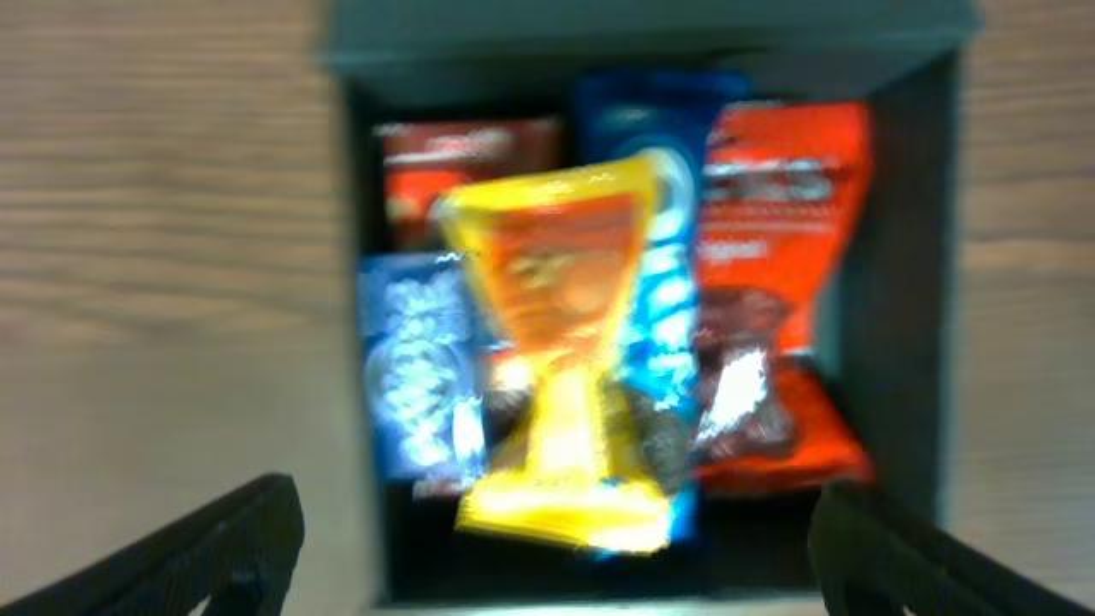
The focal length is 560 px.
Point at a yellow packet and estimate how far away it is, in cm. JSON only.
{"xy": [550, 230], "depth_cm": 16.5}
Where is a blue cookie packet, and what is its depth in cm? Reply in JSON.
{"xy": [416, 317], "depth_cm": 17.7}
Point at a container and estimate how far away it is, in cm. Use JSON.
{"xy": [432, 59], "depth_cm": 16.8}
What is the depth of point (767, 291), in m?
0.208
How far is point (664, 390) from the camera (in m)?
0.189
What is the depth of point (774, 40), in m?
0.168
